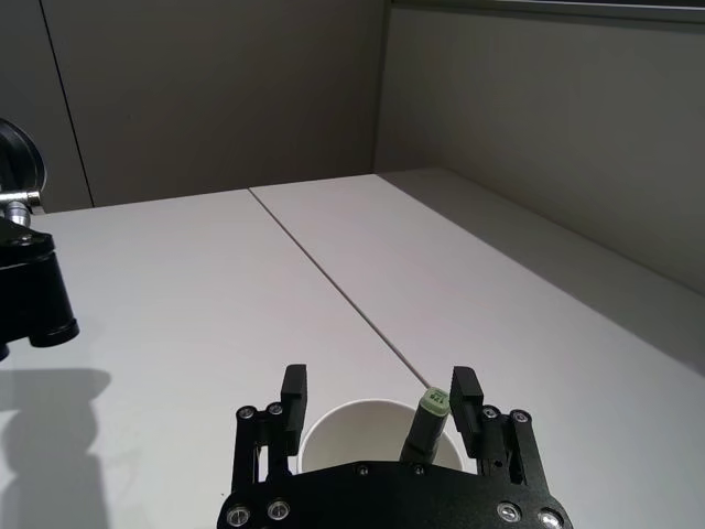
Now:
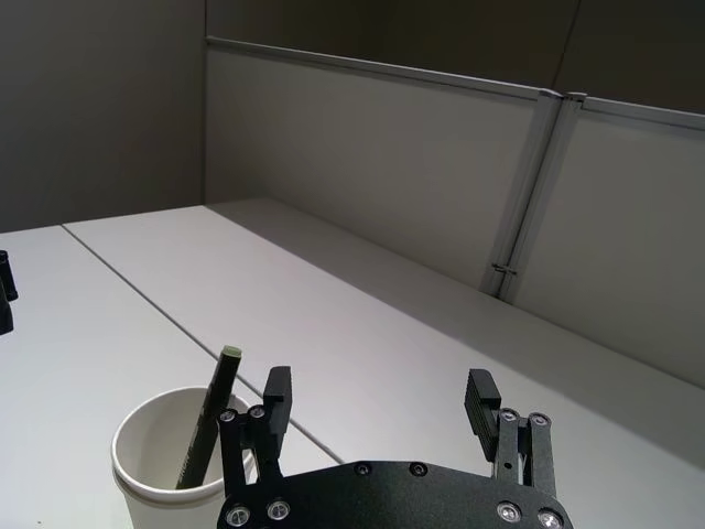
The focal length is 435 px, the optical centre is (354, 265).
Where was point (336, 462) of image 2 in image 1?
hidden
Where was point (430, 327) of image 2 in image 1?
[643, 340]
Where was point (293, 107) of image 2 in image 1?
[480, 66]
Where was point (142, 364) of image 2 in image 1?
[316, 340]
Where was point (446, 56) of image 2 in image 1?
out of view
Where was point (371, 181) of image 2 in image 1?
[570, 151]
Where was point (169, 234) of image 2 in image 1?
[342, 203]
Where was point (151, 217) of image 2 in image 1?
[326, 185]
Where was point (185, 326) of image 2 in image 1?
[358, 304]
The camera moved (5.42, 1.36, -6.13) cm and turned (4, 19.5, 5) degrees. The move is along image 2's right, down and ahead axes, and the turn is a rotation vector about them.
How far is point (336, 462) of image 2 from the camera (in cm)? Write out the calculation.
In image 1: hidden, so can't triangulate
Depth by eye ≈ 43.6 cm
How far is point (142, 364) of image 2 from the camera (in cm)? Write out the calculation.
In image 1: (316, 340)
Lens distortion: small
With the camera's turn undone = (316, 340) rotated by (-4, -19.5, -5) degrees = (163, 391)
Parallax in y = 391 − 364 = 27 px
Pixels from centre = 391 − 265 = 126 px
Depth = (focal length × move down − pixels from centre × move ahead) / parallax = (435 × 1.36 − 126 × (-6.13)) / 27 = (591.6 − (-772.38)) / 27 = 1363.98 / 27 = 50.5 cm
